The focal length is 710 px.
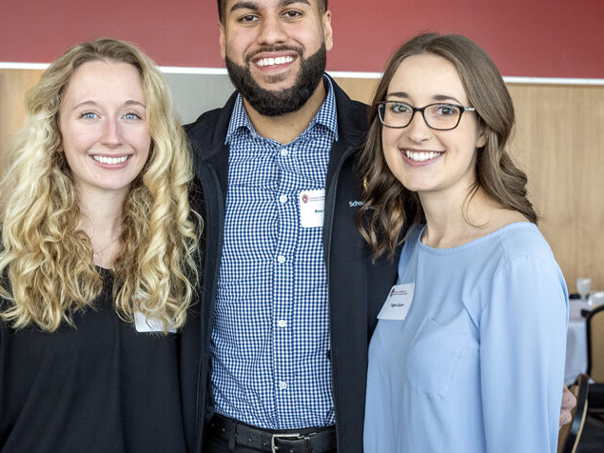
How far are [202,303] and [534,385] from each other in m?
0.95

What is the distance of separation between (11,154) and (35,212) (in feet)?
0.81

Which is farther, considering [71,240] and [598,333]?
[598,333]

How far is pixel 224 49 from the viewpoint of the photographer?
2350mm

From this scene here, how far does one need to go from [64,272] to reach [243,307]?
1.73ft

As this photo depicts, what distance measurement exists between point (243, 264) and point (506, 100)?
0.85m

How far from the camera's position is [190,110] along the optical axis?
6658 millimetres

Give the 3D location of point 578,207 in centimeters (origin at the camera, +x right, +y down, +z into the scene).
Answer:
(297, -20, 785)

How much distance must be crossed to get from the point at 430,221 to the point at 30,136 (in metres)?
1.09

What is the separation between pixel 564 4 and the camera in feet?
25.2

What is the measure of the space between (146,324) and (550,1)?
703 centimetres

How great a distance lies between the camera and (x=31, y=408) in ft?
5.58

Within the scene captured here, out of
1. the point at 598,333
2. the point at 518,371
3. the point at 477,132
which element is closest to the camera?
the point at 518,371

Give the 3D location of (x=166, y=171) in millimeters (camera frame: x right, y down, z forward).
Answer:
(-391, -158, 2049)

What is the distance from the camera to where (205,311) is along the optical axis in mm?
2035

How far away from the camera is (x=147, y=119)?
1.95 meters

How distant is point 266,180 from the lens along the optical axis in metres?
2.15

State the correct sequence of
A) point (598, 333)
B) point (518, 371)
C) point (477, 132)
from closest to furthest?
point (518, 371)
point (477, 132)
point (598, 333)

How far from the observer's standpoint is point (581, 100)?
25.7ft

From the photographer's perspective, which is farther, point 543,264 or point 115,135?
point 115,135

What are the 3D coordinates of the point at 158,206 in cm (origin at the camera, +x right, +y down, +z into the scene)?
(-40, -6, 199)

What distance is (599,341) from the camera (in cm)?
439

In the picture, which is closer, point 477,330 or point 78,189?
point 477,330
